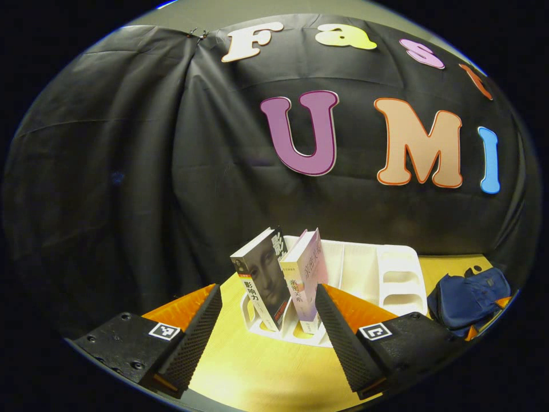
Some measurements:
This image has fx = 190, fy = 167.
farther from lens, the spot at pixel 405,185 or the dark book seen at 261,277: The spot at pixel 405,185
